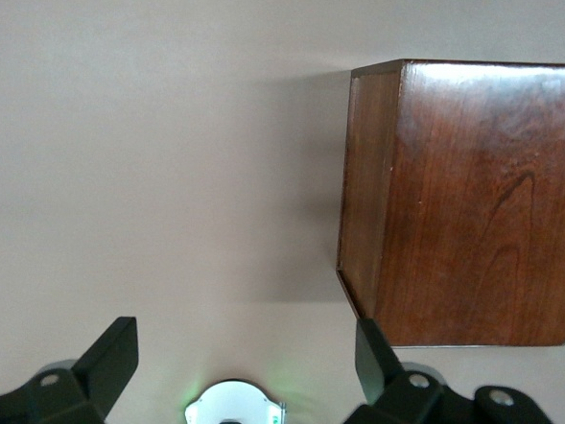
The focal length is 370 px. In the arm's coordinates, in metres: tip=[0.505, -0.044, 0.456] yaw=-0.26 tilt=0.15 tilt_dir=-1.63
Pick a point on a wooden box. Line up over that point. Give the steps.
Wooden box: pixel (455, 255)
Spot straight below the gripper: (254, 168)
Error right in the picture ≈ 0.236 m
Error up in the picture ≈ -0.076 m
Picture right, in the arm's axes = (cos(yaw), sin(yaw)) = (cos(-0.26), sin(-0.26)) = (0.966, -0.257)
Picture up, in the arm's axes = (-sin(yaw), cos(yaw)) = (0.257, 0.966)
Move = error right × picture right + error up × picture up = 0.236 × (0.966, -0.257) + (-0.076) × (0.257, 0.966) = (0.208, -0.134) m
New position = tip + move = (0.505, -0.044) + (0.208, -0.134) = (0.713, -0.178) m
Distance to move = √(0.208² + (-0.134)²) = 0.247 m
Already lined up (within 0.02 m)? 0.247 ≥ 0.02, so no
